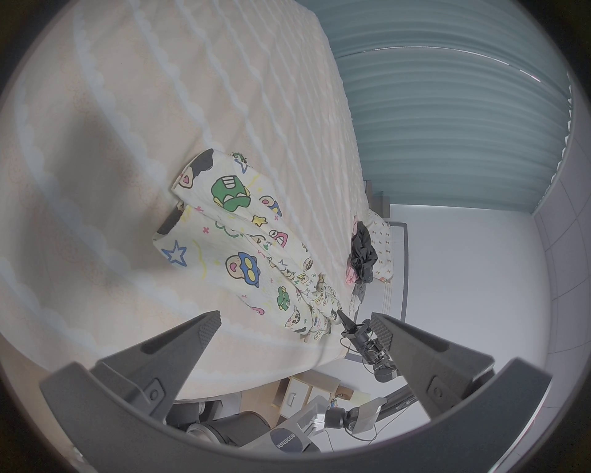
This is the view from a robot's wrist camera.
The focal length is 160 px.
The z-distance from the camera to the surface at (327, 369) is 123 centimetres.
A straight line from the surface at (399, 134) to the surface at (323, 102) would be 110 centimetres long.
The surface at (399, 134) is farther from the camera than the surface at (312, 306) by 70 centimetres.
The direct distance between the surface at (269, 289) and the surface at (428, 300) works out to 164 centimetres.
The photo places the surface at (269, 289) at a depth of 23 centimetres.
